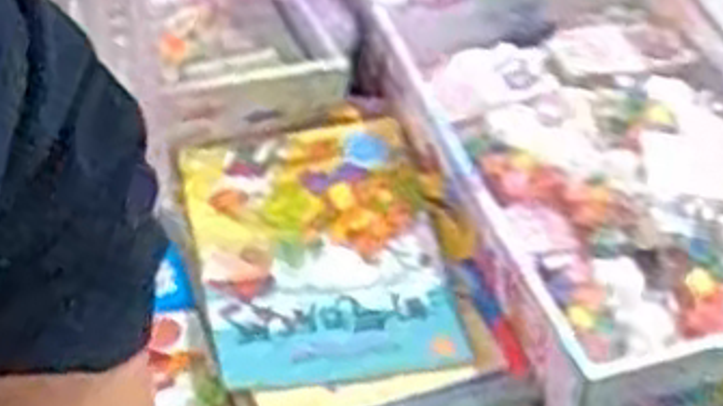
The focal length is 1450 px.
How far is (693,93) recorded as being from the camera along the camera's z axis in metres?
1.090

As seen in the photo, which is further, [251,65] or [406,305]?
[251,65]

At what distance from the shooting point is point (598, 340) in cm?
95.7

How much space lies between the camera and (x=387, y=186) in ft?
3.479

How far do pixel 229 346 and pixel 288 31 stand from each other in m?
0.300

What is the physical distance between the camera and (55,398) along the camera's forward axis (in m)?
0.434

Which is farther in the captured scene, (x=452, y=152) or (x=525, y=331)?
(x=452, y=152)

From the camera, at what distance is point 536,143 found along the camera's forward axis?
1087 mm

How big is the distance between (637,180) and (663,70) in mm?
145

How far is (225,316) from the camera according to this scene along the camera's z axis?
968 millimetres

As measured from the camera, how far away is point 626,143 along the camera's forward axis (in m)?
1.056

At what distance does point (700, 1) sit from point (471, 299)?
324 millimetres

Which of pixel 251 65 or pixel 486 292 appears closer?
pixel 486 292

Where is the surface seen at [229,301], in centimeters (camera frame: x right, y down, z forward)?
(-8.9, 6.6, 97.6)

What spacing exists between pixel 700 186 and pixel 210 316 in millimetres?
351

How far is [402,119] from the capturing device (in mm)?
1089

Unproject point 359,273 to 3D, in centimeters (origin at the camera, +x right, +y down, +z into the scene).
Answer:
(-0.2, 4.8, 100.5)

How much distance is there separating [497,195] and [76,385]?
629 millimetres

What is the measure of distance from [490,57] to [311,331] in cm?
29.2

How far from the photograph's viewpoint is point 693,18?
112.9 centimetres

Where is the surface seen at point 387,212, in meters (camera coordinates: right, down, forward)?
(0.018, 0.007, 1.041)
